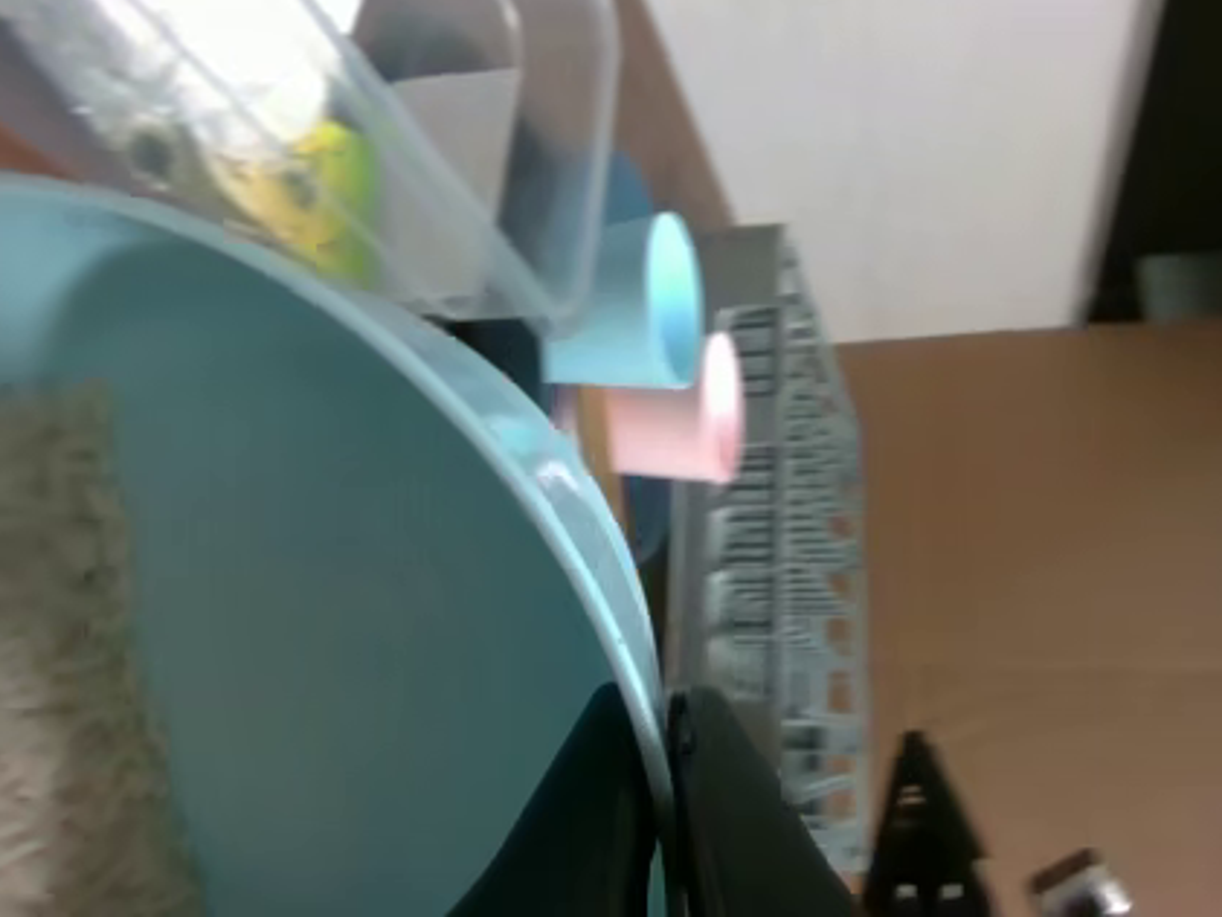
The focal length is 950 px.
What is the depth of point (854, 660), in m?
1.012
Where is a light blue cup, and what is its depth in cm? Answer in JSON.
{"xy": [631, 346], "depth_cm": 38.2}
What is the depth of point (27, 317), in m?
0.116
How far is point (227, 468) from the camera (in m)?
0.131
